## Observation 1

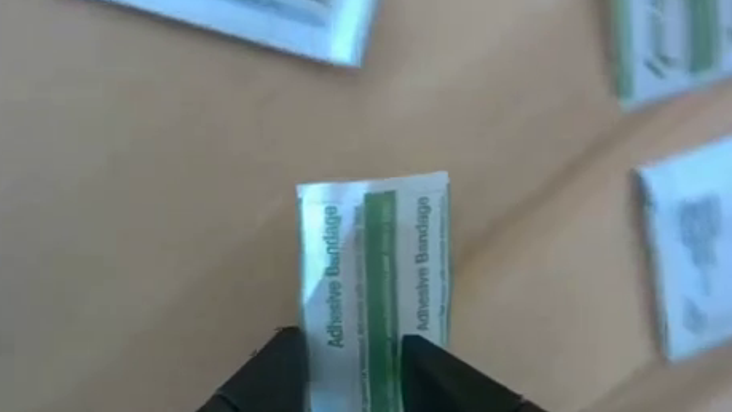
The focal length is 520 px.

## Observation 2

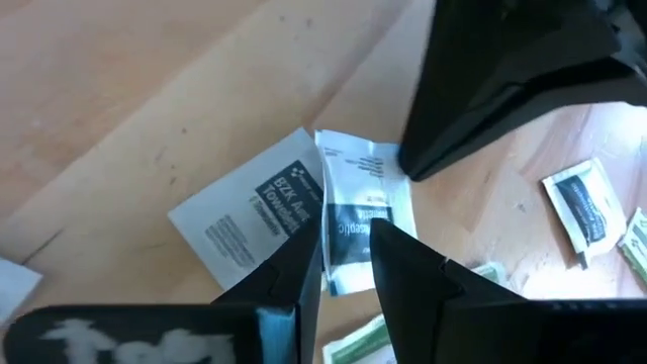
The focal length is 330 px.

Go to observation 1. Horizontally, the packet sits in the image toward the right.
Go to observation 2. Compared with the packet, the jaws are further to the left in the image.
